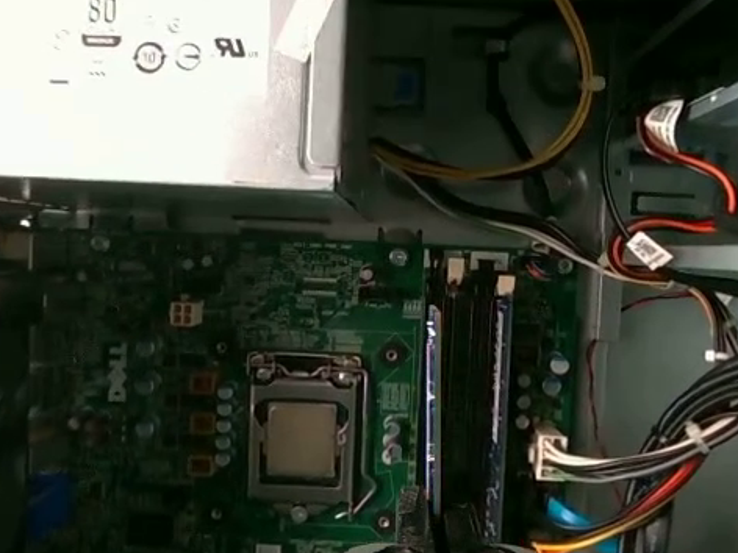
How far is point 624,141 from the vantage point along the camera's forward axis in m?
0.268

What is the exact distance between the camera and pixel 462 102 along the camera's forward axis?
27.8 centimetres

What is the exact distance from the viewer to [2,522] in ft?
0.732

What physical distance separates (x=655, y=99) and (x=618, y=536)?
0.161 meters

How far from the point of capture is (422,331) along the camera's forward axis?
269mm

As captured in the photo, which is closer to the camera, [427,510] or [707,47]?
[427,510]

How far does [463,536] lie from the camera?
0.397 feet

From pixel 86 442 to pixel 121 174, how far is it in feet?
0.628

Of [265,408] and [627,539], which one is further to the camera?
[265,408]

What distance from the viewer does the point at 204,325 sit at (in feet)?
0.907

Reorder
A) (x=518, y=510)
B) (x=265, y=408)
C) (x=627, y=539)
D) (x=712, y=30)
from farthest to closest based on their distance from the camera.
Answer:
1. (x=265, y=408)
2. (x=518, y=510)
3. (x=627, y=539)
4. (x=712, y=30)

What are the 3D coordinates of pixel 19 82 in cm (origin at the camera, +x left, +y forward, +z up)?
(7.4, 13.3, 4.1)

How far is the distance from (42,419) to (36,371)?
22 millimetres

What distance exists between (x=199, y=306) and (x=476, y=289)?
0.393ft

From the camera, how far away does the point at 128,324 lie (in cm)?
27.8

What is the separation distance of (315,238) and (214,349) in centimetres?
6.6

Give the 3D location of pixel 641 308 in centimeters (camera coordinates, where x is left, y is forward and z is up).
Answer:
(-12.6, 28.1, -1.5)

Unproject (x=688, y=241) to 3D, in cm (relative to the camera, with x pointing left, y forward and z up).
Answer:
(-11.0, 20.8, 1.2)

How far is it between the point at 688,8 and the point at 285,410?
0.219 meters

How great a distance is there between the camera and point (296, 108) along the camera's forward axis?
130mm

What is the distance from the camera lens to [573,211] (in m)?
0.276

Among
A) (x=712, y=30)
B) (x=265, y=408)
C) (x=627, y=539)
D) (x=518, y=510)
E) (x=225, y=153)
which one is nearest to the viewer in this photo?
(x=225, y=153)

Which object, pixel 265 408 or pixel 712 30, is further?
pixel 265 408
